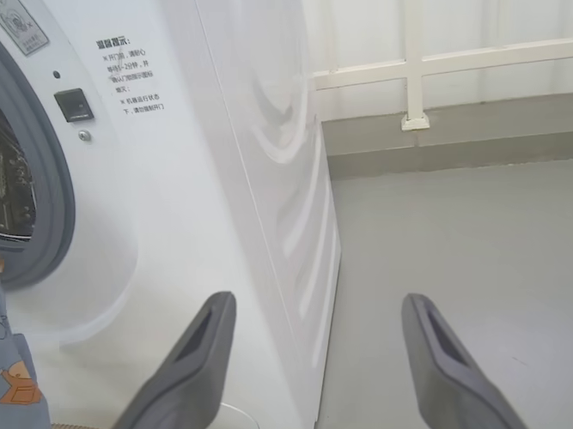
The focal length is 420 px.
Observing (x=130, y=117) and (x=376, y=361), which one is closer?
(x=130, y=117)

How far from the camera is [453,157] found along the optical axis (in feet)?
3.542

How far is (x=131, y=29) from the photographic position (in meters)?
0.268

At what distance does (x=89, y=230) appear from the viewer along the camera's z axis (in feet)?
1.265

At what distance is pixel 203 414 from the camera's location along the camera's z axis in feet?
0.265

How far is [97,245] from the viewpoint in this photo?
39.3cm

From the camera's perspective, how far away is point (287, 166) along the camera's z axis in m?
0.492

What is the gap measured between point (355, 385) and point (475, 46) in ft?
3.089

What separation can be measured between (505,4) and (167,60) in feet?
3.507

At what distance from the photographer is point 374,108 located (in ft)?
4.208

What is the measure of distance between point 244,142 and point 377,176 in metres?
0.844

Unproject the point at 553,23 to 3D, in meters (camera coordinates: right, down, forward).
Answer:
(0.655, -0.469, 1.047)

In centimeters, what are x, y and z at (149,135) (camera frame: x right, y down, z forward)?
(-9.4, -5.3, 30.2)

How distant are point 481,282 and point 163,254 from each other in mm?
589

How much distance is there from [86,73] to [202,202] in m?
0.116

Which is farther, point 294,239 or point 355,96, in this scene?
point 355,96

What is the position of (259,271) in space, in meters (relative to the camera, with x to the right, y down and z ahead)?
(-0.025, 0.052, 0.378)

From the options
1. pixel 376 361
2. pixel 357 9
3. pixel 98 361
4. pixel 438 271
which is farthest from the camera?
pixel 357 9

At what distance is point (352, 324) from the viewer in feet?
2.325

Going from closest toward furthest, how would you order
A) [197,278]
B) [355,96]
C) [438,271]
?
[197,278] < [438,271] < [355,96]

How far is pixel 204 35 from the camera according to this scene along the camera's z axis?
12.15 inches

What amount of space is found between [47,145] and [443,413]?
1.172 feet

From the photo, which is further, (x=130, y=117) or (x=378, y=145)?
(x=378, y=145)
